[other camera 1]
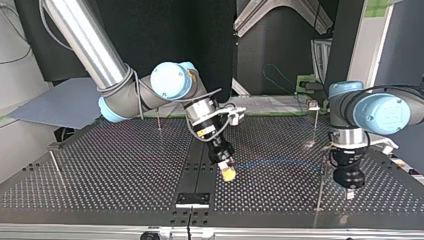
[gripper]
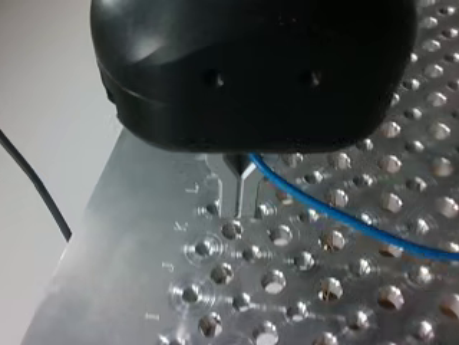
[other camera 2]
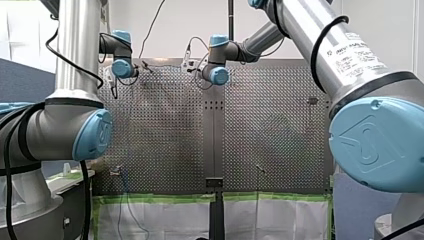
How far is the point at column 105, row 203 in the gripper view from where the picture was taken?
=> That's 20.1 cm.
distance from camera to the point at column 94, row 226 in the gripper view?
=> The depth is 19.3 cm.
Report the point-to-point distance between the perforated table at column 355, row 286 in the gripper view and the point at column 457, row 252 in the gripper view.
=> It comes to 3.9 cm.
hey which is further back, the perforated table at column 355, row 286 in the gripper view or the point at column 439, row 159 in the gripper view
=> The point at column 439, row 159 in the gripper view is the farther one.
